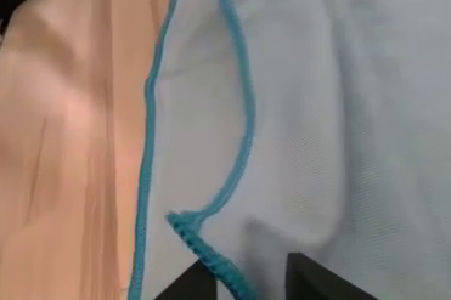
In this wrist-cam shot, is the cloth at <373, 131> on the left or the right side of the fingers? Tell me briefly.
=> From what I can see, right.
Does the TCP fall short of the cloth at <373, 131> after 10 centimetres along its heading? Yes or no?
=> No.
